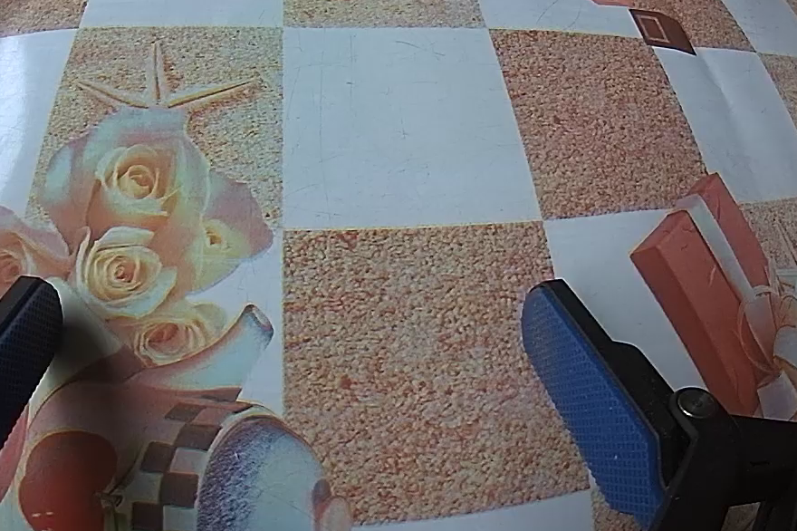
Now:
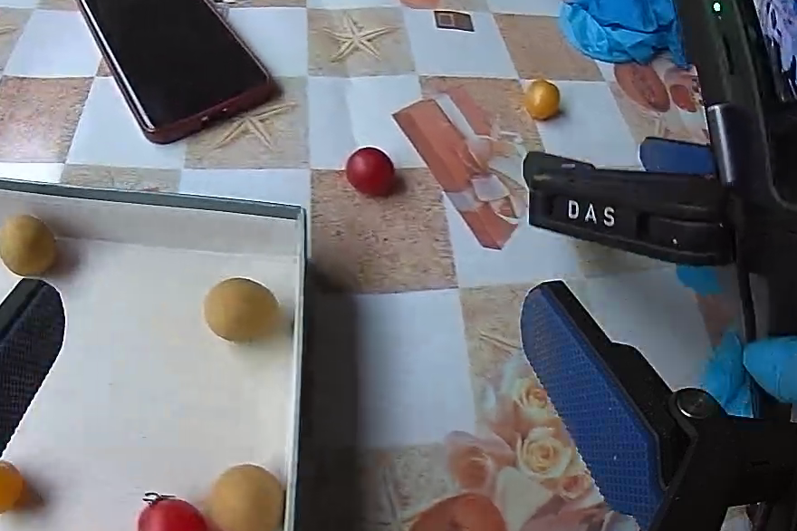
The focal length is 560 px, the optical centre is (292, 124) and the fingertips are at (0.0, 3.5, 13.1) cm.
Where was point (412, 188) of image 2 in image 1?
out of view
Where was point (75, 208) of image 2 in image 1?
out of view
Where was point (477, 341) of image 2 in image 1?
[73, 90]
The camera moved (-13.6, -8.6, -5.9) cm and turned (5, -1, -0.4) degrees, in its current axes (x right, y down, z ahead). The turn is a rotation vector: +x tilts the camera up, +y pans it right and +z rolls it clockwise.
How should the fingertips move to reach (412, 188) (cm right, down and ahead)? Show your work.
In image 1: out of view, so can't triangulate
Estimated depth ≈ 26.5 cm
Right of the camera = (x - centre x) · depth / focal length = (412 - 292) · 26.5 / 560 = 5.7 cm
Down from the camera = (y - centre y) · depth / focal length = (188 - 124) · 26.5 / 560 = 3.0 cm
From the fingertips = (right, down, depth) - fingertips = (5.7, 3.0, 26.5) - (0.0, 3.5, 13.1) = (5.7, -0.5, 13.4) cm
Between the fingers? no
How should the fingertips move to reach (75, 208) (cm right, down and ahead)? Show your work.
In image 1: out of view, so can't triangulate
Estimated depth ≈ 22.4 cm
Right of the camera ≈ -9.2 cm
Down from the camera ≈ 3.6 cm
From the fingertips = (right, down, depth) - fingertips = (-9.2, 3.6, 22.4) - (0.0, 3.5, 13.1) = (-9.2, 0.1, 9.3) cm
Between the fingers? no
